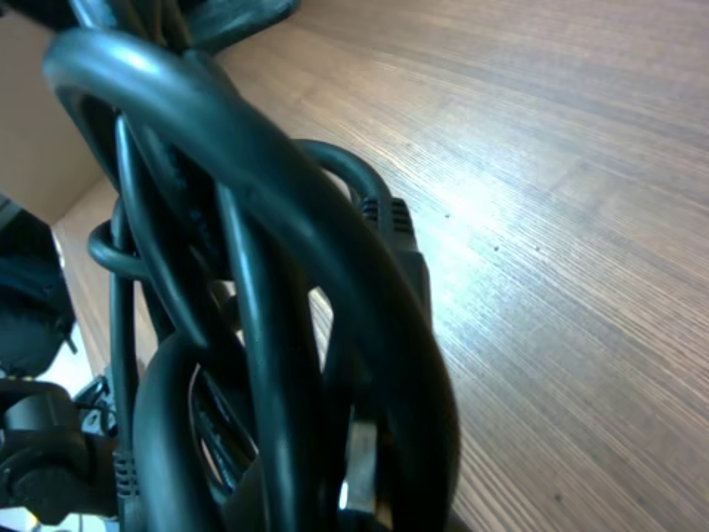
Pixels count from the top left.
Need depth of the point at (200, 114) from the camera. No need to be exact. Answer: It's about 62 mm away.
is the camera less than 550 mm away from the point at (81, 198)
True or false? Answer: False
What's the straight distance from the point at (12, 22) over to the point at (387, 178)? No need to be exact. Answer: The distance is about 561 mm.
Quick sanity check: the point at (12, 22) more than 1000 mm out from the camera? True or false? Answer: False
